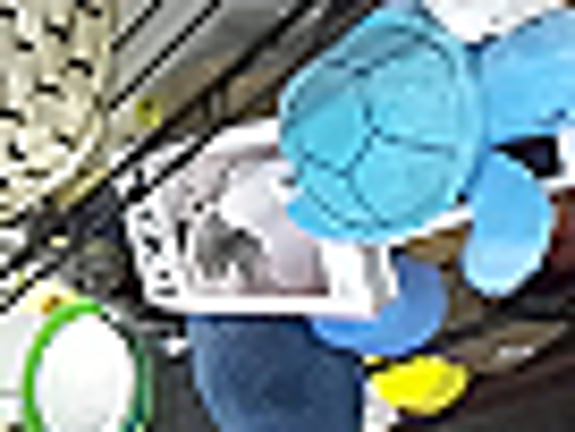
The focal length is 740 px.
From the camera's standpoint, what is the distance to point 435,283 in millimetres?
696

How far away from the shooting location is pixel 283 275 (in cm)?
67.4

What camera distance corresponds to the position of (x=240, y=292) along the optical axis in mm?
717

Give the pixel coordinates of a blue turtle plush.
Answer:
(401, 122)

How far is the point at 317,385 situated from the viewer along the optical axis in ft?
2.236

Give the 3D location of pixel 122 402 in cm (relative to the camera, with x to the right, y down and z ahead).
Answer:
(-20.8, 23.3, 92.4)

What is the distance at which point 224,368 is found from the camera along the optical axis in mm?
696

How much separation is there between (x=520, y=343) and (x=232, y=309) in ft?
1.430

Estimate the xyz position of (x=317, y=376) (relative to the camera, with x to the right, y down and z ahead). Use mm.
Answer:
(25, 144, 685)

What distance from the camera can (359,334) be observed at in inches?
26.80

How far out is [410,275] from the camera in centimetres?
67.9

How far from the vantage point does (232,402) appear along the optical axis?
683mm
